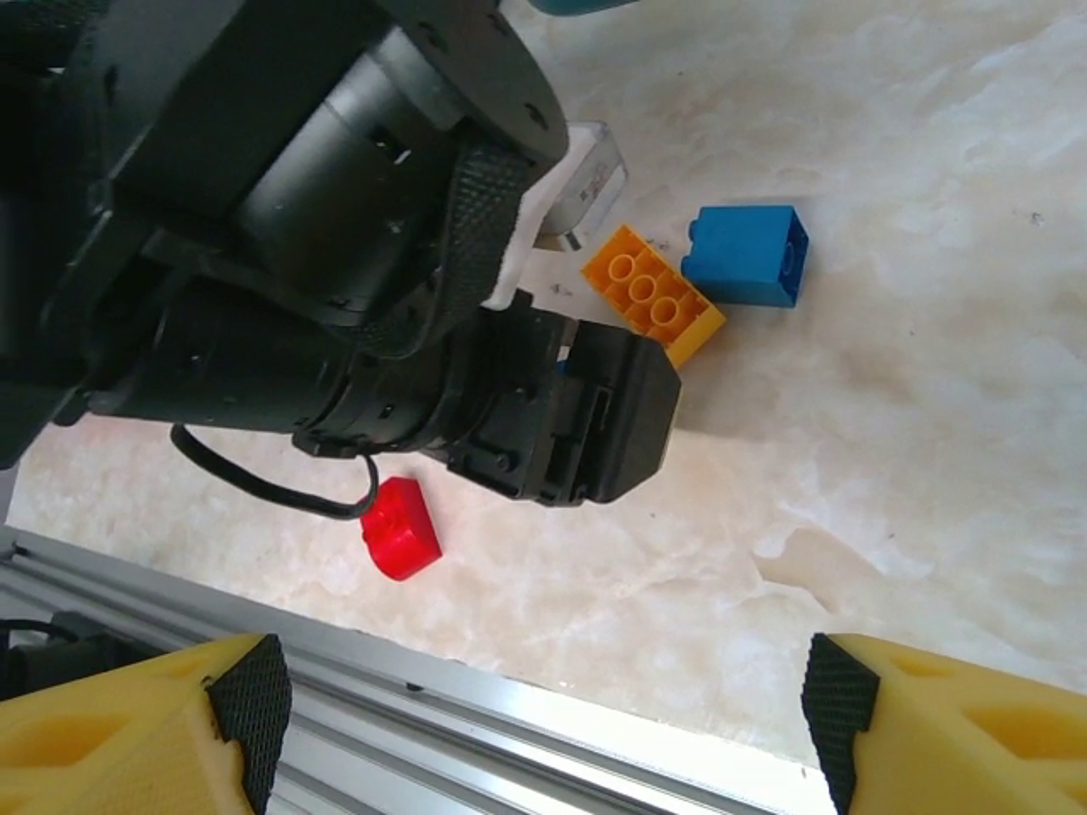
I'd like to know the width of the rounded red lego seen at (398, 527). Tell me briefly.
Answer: Close to 3.7 centimeters.
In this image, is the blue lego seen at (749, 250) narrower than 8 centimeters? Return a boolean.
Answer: true
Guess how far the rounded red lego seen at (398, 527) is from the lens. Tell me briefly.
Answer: Around 35.1 centimeters.
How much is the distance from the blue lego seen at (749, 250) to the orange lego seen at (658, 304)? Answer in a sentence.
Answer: I'd say 4.5 centimeters.
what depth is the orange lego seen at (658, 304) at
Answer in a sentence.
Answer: The orange lego seen at (658, 304) sits about 29.0 centimeters away.
